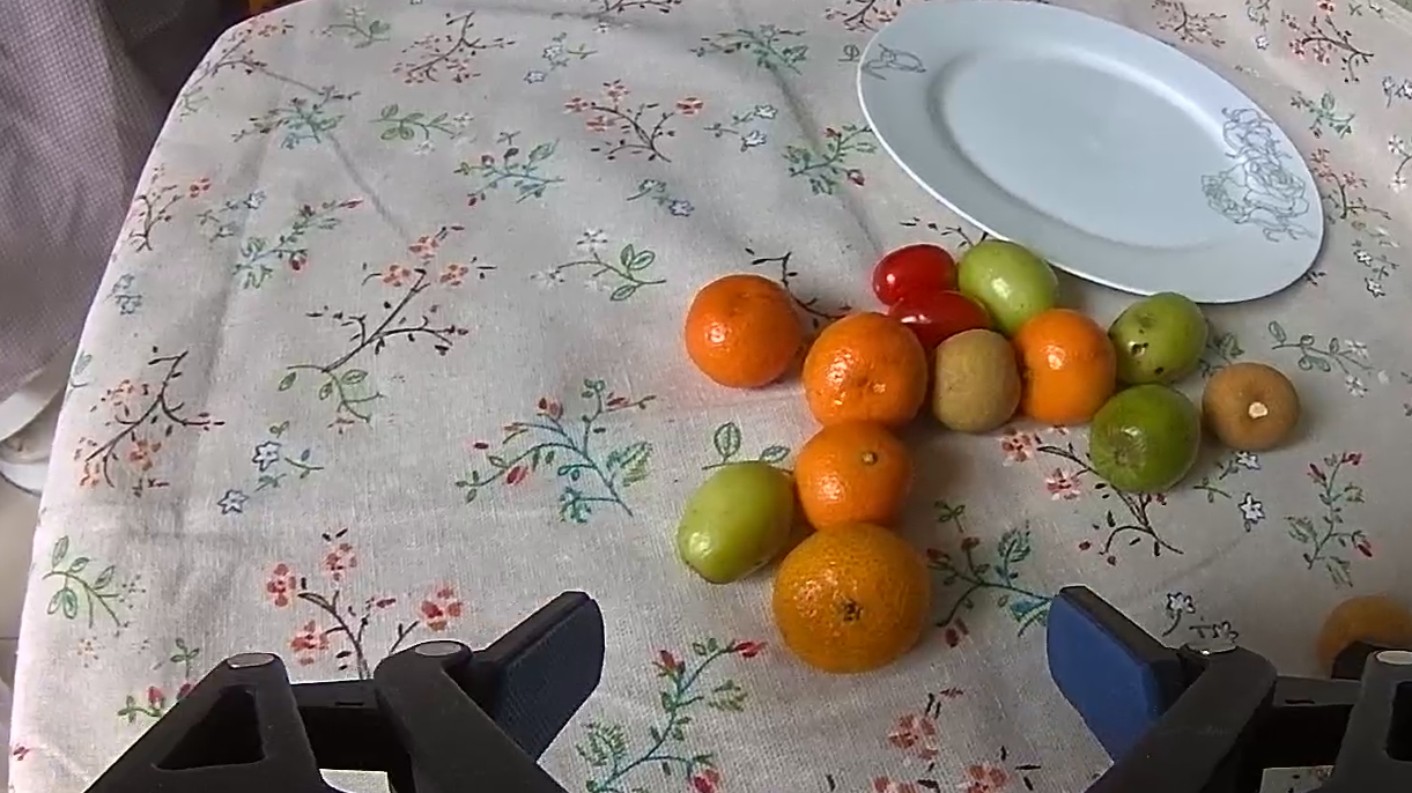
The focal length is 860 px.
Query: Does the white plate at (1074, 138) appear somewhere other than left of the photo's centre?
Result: Yes
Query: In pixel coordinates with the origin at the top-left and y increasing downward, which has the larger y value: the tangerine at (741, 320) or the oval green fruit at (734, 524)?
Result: The oval green fruit
